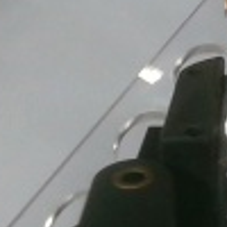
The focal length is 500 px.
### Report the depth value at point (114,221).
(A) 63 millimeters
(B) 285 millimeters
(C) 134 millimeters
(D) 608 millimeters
A

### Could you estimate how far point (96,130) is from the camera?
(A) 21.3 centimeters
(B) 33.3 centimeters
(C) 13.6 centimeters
A

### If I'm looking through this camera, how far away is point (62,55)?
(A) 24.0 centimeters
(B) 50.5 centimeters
A

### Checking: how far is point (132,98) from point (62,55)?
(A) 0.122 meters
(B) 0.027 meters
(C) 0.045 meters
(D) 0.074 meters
C

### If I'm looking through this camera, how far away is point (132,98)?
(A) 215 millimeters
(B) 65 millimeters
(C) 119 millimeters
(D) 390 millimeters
A

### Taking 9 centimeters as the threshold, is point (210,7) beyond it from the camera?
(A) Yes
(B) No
A

